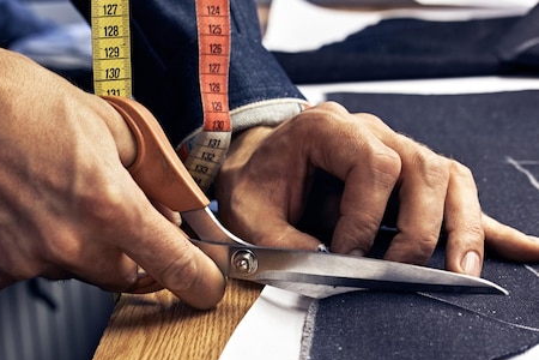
- width (the scissor blade at (337, 273)): 1.8 centimetres
- Distance (the scissor blade at (337, 273), the scissor handle at (158, 161)): 9.8 centimetres
- the scissor blade at (337, 273) overall length: 14.7 centimetres
- camera-to-scissor blade at (337, 273) distance: 55.1 centimetres
